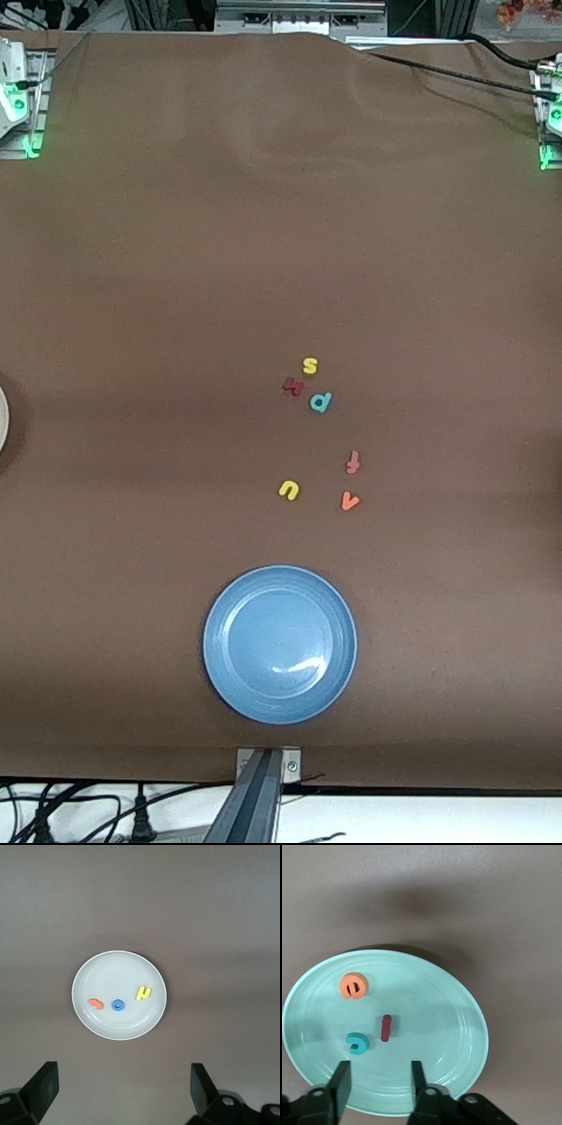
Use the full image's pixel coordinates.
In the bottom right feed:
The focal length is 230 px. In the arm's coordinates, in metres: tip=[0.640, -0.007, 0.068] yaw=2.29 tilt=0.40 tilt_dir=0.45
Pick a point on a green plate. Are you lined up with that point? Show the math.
Green plate: pixel (457, 1020)
Going straight down, the gripper lands at: (390, 1021)
Offset right in the picture ≈ 0.063 m
Offset up in the picture ≈ 0.005 m
Picture right, in the arm's axes = (cos(yaw), sin(yaw)) = (cos(2.29), sin(2.29)) = (-0.659, 0.752)
Picture up, in the arm's axes = (-sin(yaw), cos(yaw)) = (-0.752, -0.659)
Move = offset right * picture right + offset up * picture up = 0.063 * (-0.659, 0.752) + 0.005 * (-0.752, -0.659) = (-0.045, 0.044) m
Goal = tip + move = (0.640, -0.007) + (-0.045, 0.044) = (0.595, 0.037) m
Length of the move = sqrt((-0.045)^2 + 0.044^2) = 0.063 m
Lined up (within 0.02 m)? 0.063 >= 0.02, so no
